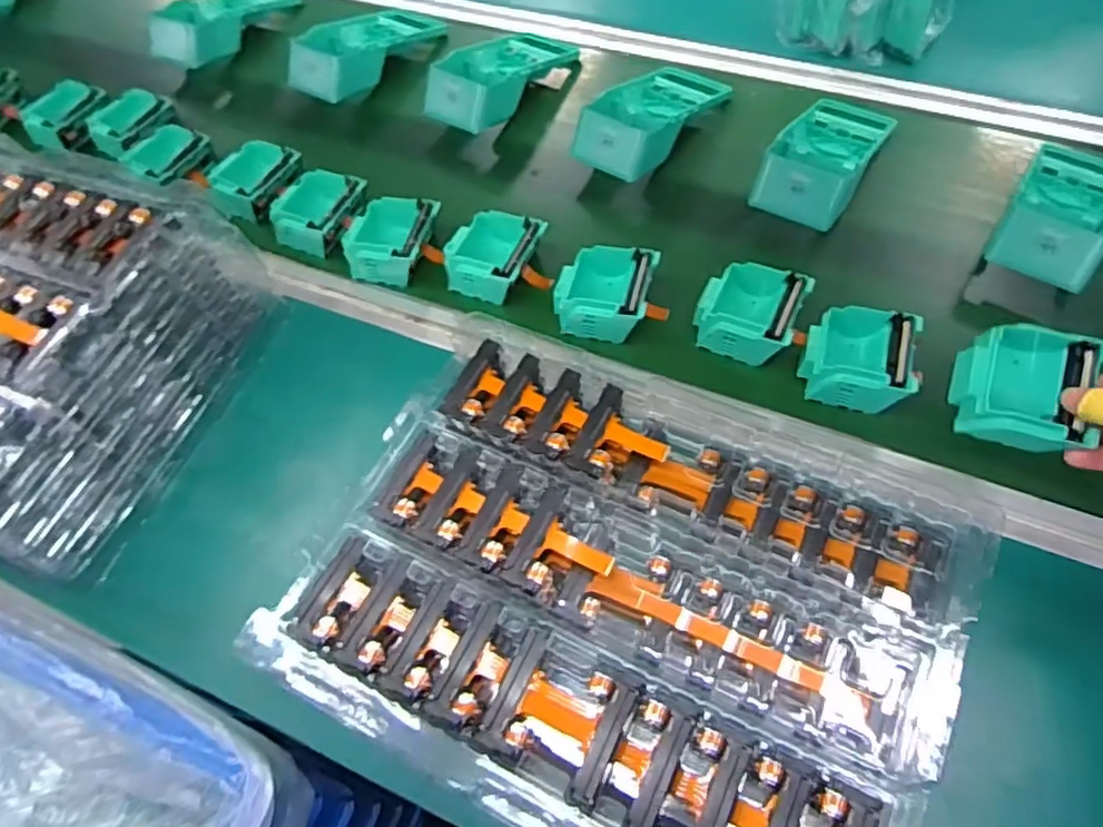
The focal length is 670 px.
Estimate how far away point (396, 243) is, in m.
0.597
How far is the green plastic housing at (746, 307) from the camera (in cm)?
55.0
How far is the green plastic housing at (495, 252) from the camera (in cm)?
59.7
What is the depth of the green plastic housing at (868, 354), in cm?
52.6
